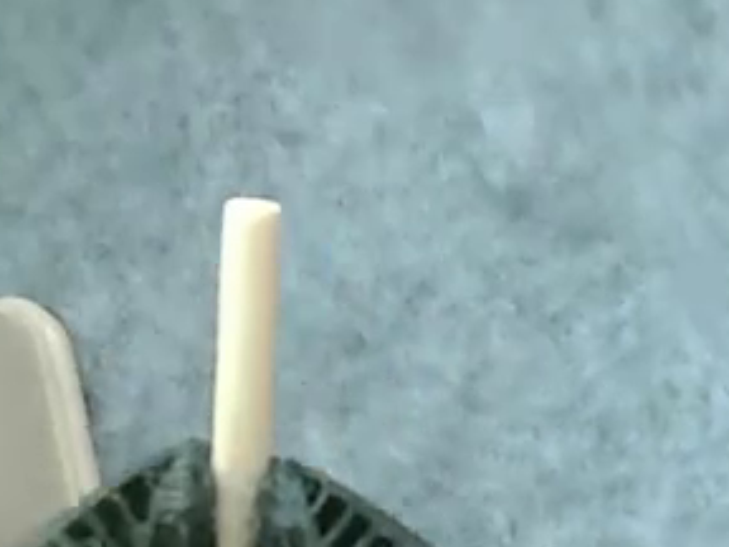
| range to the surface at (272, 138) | 8.8 in |
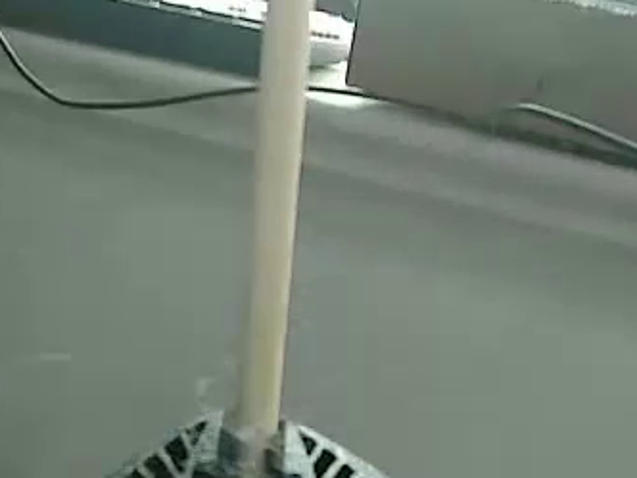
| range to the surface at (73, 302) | 17.8 in |
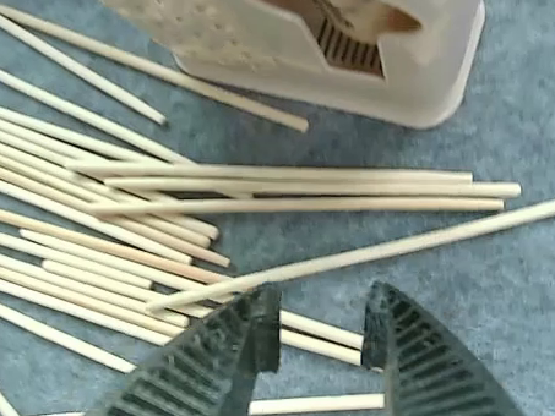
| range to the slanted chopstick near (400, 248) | 9.4 in |
